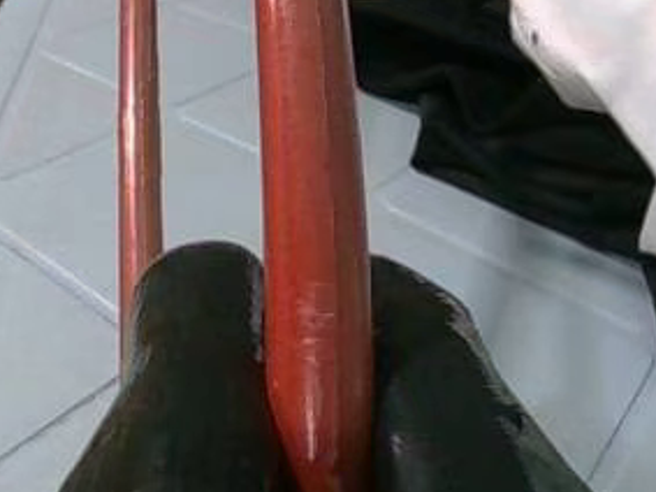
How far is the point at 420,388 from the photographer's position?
68 mm

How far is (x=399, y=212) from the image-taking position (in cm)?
33.5

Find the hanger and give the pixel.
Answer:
[281, 22]

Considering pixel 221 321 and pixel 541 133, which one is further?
pixel 541 133

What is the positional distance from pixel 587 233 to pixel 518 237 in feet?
0.07

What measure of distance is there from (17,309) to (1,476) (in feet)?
0.22

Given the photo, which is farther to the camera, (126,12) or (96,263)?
(96,263)

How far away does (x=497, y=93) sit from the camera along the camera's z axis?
0.36 metres

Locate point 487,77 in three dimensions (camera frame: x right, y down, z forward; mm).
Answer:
(61, -65, 373)

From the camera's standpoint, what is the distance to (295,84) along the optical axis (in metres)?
0.07

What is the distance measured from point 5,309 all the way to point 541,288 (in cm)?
16.0

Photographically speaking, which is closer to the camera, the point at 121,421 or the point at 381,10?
the point at 121,421

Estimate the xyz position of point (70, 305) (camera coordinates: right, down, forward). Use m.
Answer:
(-0.074, 0.017, 0.269)

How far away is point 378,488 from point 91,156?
312 mm

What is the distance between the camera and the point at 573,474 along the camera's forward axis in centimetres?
6.8

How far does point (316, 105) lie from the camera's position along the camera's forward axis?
73 mm

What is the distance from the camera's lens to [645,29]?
0.30 meters

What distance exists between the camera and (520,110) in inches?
13.61
